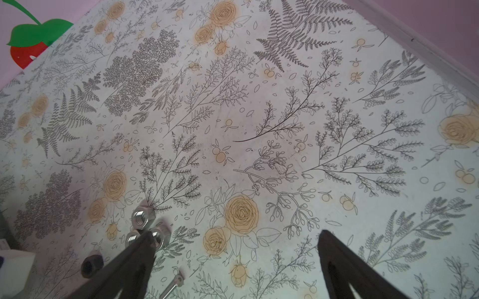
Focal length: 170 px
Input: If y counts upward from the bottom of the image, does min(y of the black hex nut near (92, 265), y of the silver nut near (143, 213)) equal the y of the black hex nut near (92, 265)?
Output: Yes.
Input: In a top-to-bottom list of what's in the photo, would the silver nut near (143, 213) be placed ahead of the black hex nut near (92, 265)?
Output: Yes.
